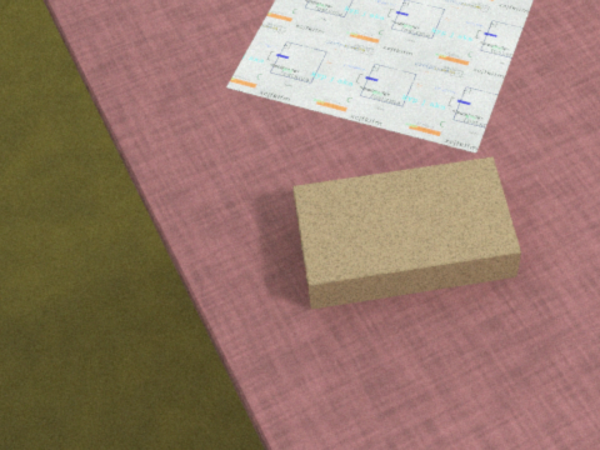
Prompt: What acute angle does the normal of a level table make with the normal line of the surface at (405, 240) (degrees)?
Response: 0°

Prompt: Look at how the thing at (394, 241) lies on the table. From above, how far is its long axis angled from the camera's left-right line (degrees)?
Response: 7°

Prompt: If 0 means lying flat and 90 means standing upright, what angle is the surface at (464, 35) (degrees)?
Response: 0°

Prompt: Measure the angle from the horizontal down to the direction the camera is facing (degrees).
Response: 56°

